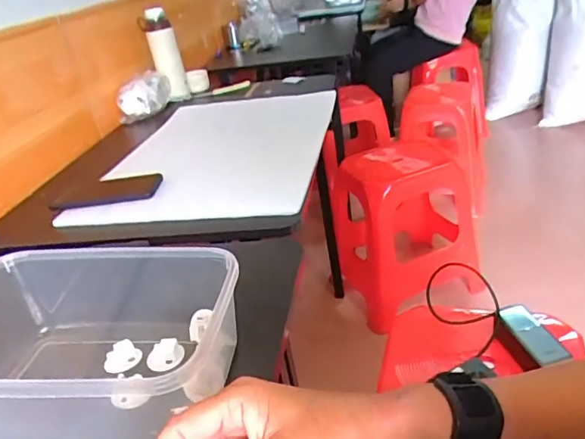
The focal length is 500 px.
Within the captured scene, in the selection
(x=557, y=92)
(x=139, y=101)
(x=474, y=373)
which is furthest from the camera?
(x=557, y=92)

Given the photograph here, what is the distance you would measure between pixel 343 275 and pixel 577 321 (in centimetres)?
95.5

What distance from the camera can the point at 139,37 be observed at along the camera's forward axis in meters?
1.171

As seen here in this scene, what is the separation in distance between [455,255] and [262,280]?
1.031 metres

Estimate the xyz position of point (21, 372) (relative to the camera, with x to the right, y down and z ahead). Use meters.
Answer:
(-0.262, 0.149, 0.503)

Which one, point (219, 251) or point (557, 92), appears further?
point (557, 92)

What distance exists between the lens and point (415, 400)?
0.282 meters

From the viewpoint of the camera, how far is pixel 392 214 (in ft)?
4.908

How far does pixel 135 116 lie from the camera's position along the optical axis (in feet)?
3.866

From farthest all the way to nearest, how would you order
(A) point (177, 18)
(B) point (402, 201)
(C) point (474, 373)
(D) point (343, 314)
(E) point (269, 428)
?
(A) point (177, 18) → (D) point (343, 314) → (B) point (402, 201) → (C) point (474, 373) → (E) point (269, 428)

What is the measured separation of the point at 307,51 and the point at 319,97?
37.8 centimetres

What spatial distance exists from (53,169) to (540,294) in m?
1.676

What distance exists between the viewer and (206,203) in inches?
59.27

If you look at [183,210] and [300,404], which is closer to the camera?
[300,404]

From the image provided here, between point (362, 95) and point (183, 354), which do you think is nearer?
point (183, 354)

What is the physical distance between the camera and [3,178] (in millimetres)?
1142

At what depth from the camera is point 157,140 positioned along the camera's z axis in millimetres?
1236

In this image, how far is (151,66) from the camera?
124.3 cm

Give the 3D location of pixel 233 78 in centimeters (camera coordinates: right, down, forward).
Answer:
(-17.8, -43.0, 153.3)

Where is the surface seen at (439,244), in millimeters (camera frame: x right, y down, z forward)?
(548, 92, 1827)

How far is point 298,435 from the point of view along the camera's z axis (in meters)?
0.257

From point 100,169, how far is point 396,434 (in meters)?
1.160

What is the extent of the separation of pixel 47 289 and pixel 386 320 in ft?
3.740
